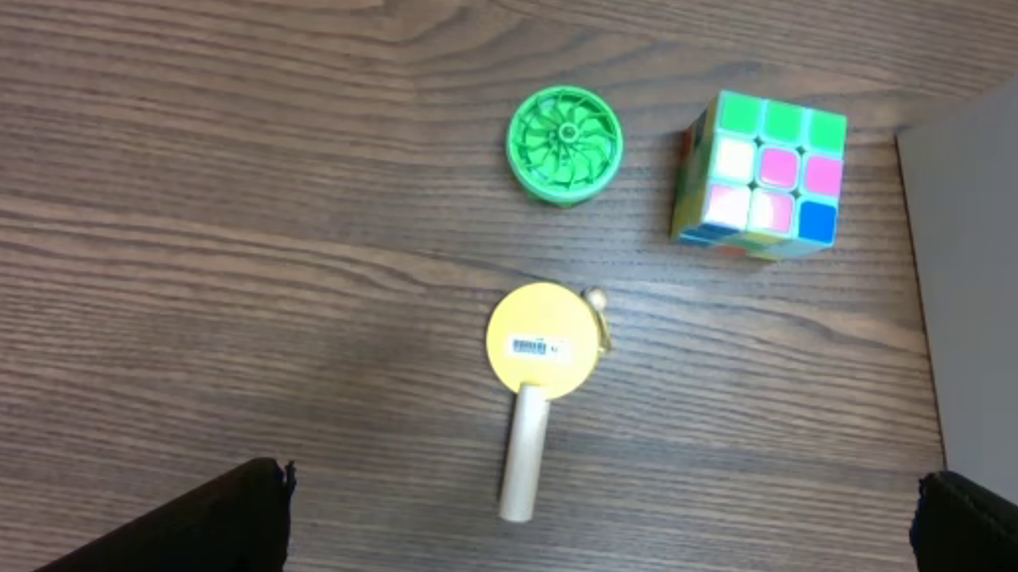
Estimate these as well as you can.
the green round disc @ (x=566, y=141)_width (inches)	2.0
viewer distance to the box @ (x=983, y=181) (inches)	10.6
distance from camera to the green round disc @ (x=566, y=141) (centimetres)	28.0
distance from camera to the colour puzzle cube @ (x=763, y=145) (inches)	10.2
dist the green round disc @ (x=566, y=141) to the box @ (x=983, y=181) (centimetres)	17.8
